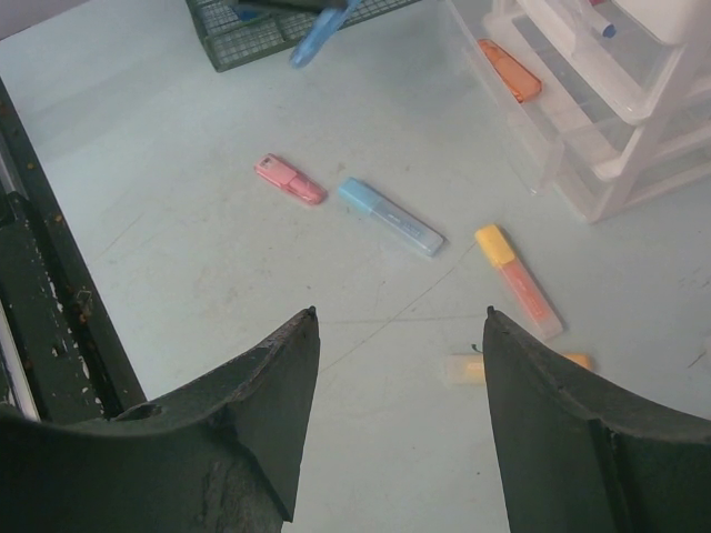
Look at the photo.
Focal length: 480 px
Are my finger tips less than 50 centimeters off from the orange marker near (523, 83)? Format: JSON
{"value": true}
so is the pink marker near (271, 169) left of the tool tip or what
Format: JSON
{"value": true}
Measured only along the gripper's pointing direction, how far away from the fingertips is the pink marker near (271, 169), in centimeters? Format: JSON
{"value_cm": 31.0}
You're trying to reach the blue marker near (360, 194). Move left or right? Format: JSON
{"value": "left"}
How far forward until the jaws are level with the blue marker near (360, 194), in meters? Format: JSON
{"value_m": 0.268}
